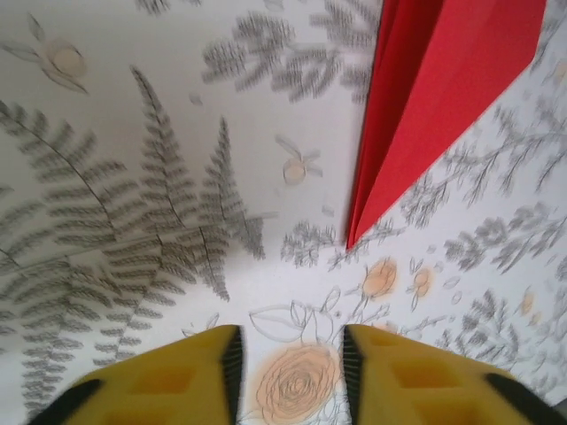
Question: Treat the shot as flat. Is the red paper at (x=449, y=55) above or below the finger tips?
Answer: above

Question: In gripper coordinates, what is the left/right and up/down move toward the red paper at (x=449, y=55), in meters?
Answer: right by 0.07 m; up by 0.07 m

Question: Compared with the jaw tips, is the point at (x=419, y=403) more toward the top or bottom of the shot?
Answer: bottom

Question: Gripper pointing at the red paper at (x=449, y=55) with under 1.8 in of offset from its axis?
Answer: no

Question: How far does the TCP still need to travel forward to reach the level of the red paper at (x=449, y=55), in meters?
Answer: 0.09 m

